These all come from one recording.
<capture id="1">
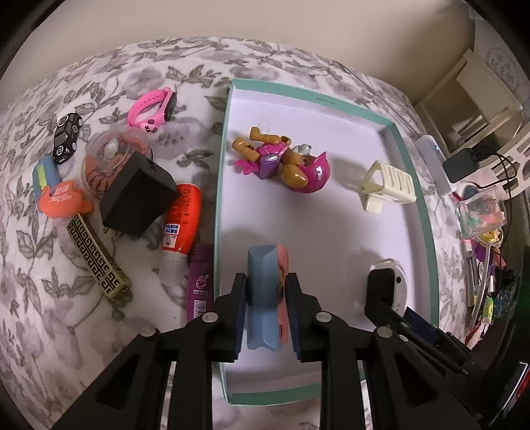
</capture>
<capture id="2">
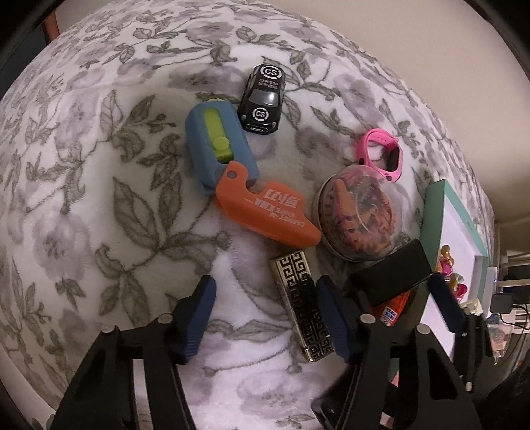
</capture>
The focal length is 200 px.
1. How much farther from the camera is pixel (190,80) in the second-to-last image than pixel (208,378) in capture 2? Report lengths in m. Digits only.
0.091
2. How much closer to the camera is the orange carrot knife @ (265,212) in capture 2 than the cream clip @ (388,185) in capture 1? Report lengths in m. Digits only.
0.035
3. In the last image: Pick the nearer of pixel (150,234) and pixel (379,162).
pixel (150,234)
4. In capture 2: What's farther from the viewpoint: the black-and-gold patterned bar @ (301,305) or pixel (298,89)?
pixel (298,89)
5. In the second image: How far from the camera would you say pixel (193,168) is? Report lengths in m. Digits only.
0.132
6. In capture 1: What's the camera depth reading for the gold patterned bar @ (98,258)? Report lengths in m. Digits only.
0.117
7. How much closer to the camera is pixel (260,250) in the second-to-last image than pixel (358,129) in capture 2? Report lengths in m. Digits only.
0.054
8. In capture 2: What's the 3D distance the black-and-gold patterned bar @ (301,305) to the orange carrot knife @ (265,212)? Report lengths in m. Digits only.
0.062
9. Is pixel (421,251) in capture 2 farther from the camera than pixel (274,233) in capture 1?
No.
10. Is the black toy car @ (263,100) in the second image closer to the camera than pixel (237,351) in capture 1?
No.
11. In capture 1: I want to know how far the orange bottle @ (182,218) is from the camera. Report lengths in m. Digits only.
0.137
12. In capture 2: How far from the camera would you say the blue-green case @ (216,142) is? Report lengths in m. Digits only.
0.121
